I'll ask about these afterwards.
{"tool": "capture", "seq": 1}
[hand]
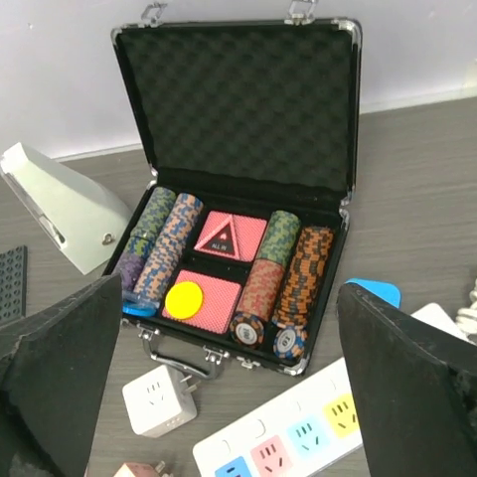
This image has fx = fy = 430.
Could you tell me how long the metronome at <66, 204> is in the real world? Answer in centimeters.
19.4
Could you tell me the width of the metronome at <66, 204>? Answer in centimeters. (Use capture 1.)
9.1
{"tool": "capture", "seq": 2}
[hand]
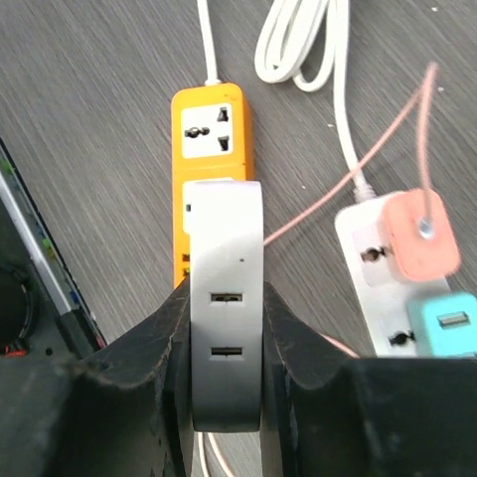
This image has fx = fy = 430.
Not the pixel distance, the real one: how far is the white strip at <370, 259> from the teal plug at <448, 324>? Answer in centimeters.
6.3
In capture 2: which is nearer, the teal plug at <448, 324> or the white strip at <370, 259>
teal plug
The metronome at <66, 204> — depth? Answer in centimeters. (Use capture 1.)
55.3
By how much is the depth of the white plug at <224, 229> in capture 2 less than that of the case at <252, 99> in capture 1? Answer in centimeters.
40.2
